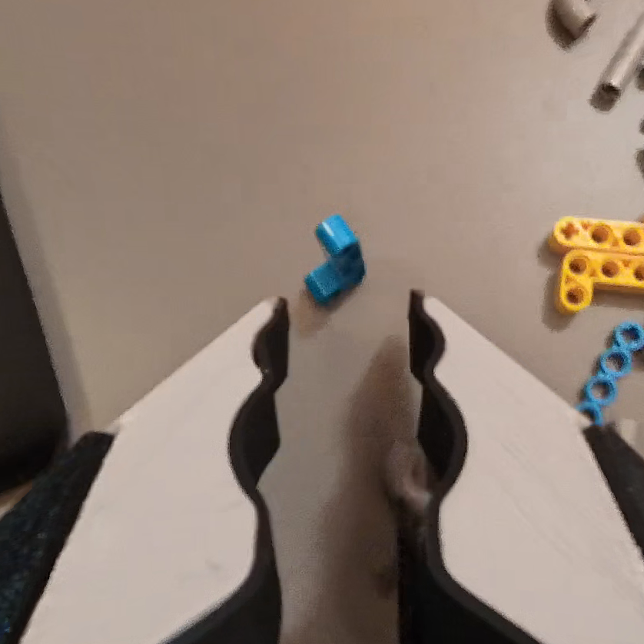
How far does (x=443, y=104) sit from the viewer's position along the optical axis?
17.9 centimetres

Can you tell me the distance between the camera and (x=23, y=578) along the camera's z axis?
2.82 inches

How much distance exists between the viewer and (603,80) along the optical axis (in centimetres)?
16.7

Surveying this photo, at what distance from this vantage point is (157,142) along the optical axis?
0.620 feet

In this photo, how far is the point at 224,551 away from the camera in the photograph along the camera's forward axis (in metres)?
0.07

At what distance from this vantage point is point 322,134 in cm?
18.2

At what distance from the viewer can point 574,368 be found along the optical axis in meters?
0.16
